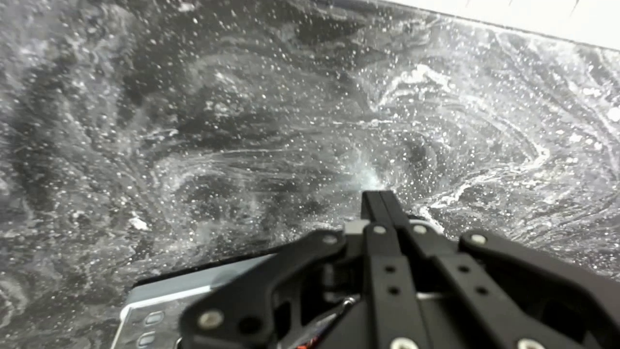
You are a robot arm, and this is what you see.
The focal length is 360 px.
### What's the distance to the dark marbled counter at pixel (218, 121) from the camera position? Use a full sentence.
The picture puts the dark marbled counter at pixel (218, 121) at a depth of 21.8 cm.

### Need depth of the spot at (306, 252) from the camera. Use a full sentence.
Relative to the camera, the spot at (306, 252) sits at a depth of 11.2 cm.

